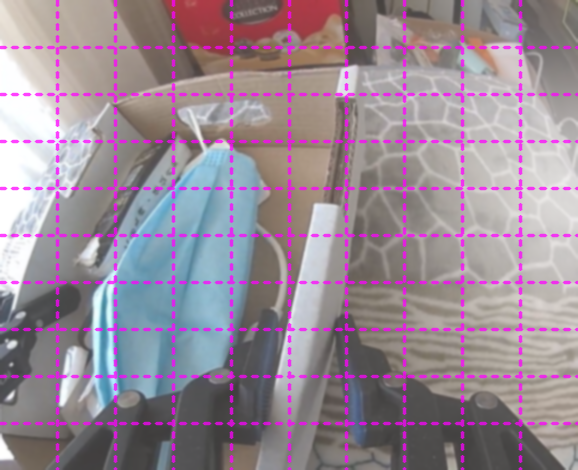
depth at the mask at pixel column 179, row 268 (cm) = 12.2
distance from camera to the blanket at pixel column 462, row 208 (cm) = 16.7
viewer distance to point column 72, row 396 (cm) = 14.0
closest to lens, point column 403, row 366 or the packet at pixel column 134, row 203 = point column 403, row 366
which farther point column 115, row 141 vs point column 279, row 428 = point column 115, row 141
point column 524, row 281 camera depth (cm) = 13.7
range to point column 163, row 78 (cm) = 60.2
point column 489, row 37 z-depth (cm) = 46.1
